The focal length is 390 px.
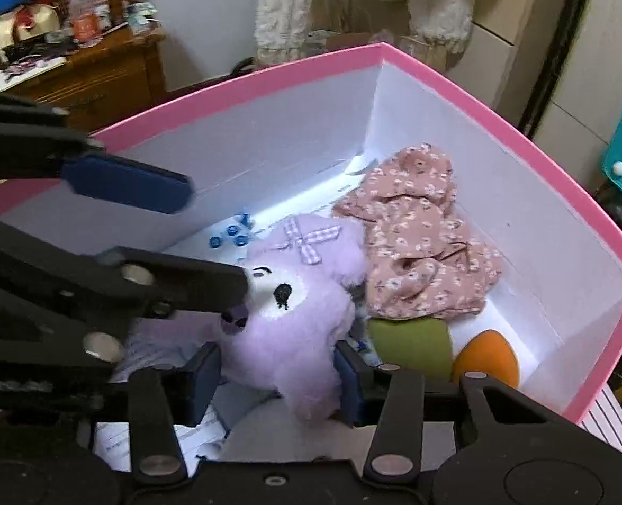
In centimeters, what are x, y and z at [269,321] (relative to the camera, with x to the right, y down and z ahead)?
(-1.4, 2.4, 13.7)

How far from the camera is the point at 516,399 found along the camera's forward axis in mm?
76

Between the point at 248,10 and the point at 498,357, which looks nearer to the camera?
the point at 498,357

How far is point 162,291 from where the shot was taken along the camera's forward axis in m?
0.098

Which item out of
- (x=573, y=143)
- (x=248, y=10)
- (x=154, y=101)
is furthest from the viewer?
(x=248, y=10)

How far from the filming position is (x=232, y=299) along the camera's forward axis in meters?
0.126

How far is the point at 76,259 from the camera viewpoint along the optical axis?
79 mm

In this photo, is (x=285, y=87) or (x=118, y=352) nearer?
(x=118, y=352)

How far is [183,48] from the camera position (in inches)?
48.05

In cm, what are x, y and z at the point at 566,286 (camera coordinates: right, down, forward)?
(14.2, 1.8, 18.5)

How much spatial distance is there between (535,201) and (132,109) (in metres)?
0.983

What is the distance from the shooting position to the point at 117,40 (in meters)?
0.761

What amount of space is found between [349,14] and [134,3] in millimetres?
698

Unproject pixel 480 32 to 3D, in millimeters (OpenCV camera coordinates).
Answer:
(481, -606, 894)

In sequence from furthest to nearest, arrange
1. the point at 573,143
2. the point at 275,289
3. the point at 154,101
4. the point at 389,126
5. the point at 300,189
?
1. the point at 154,101
2. the point at 573,143
3. the point at 300,189
4. the point at 389,126
5. the point at 275,289

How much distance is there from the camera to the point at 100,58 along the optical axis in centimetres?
75.0

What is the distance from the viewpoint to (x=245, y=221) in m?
0.253

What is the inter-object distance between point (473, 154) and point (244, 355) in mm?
166

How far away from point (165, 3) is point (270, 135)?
1.203m

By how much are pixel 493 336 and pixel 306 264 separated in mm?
121

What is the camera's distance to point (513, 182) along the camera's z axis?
0.192 m

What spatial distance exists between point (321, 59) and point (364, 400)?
0.181 metres

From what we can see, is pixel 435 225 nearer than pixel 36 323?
No
